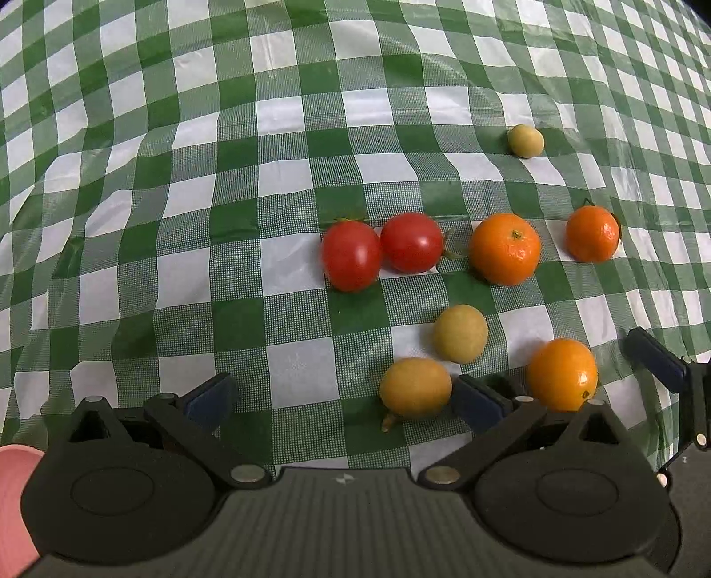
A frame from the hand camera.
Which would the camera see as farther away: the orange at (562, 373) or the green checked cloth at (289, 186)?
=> green checked cloth
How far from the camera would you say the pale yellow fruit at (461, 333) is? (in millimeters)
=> 140
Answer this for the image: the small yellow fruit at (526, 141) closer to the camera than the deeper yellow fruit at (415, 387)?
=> no
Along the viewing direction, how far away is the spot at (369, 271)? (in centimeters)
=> 15.6
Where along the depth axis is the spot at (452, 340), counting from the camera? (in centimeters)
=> 14.1
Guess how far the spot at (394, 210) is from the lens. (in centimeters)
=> 18.0
